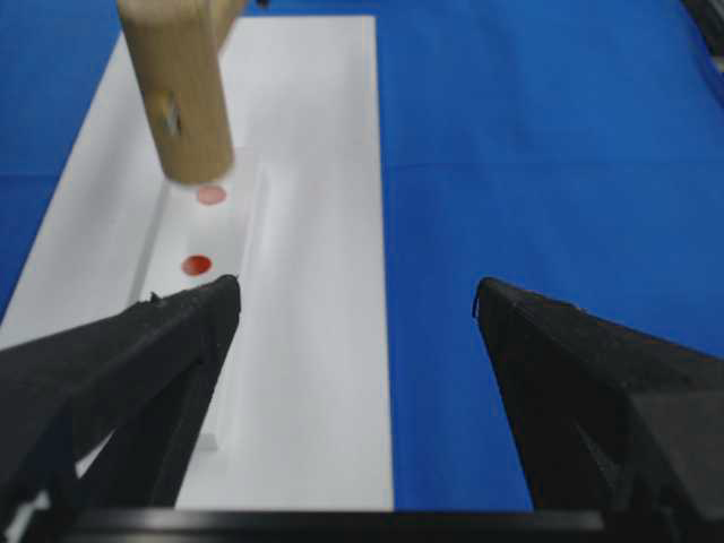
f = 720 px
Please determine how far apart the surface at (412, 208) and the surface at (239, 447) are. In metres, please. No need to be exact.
Somewhere around 0.21 m.

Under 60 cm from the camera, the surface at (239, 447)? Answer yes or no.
yes

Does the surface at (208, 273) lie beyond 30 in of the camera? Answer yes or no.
no

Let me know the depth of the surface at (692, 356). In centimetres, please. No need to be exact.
About 11 cm from the camera.

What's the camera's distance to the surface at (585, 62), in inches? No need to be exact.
About 24 in.

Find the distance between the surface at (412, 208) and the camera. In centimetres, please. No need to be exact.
Estimated at 49 cm.

